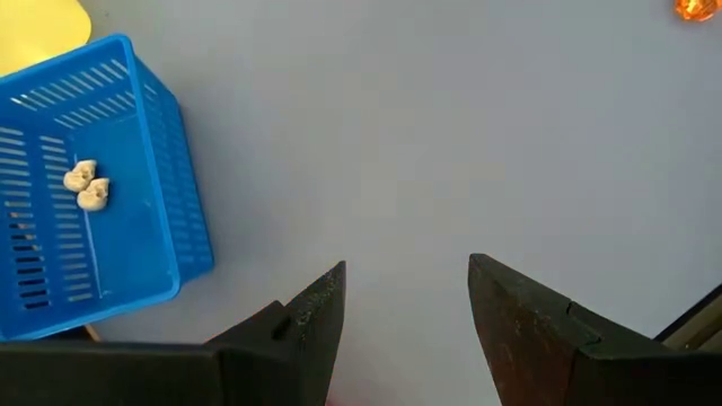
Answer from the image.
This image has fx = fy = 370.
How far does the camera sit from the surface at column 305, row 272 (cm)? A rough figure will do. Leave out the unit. 24
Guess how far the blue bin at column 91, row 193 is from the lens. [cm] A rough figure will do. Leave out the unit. 25
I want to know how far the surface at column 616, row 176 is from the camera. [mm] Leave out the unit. 215
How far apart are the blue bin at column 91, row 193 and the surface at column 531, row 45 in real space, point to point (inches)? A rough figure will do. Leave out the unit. 12
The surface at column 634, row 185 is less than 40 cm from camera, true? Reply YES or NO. YES
